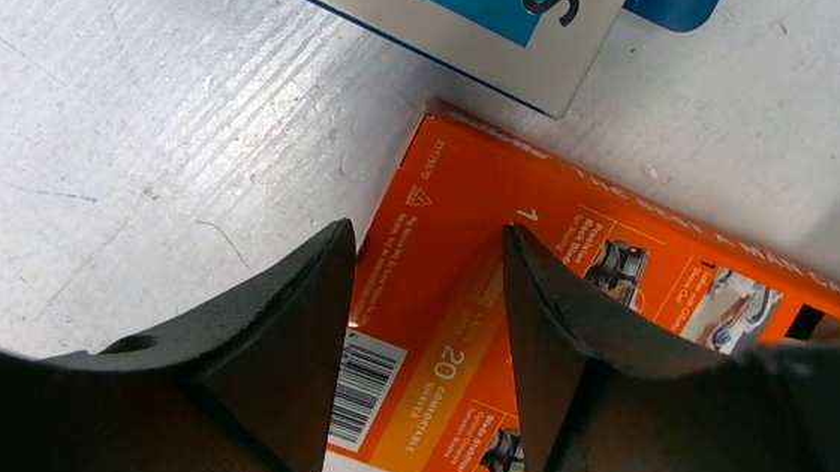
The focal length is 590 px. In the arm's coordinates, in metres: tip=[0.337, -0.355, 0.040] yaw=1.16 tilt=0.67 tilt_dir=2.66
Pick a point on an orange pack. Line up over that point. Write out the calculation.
Orange pack: pixel (425, 405)
Going straight down, the gripper lands at: (430, 232)
Error right in the picture ≈ -0.002 m
Error up in the picture ≈ -0.051 m
Picture right, in the arm's axes = (cos(yaw), sin(yaw)) = (cos(1.16), sin(1.16)) = (0.399, 0.917)
Picture up, in the arm's axes = (-sin(yaw), cos(yaw)) = (-0.917, 0.399)
Move = error right · picture right + error up · picture up = -0.002 · (0.399, 0.917) + (-0.051) · (-0.917, 0.399) = (0.046, -0.022) m
New position = tip + move = (0.337, -0.355) + (0.046, -0.022) = (0.383, -0.377) m
Length of the move = √(0.046² + (-0.022)²) = 0.051 m
Lined up already (within 0.02 m)? 0.051 ≥ 0.02, so no
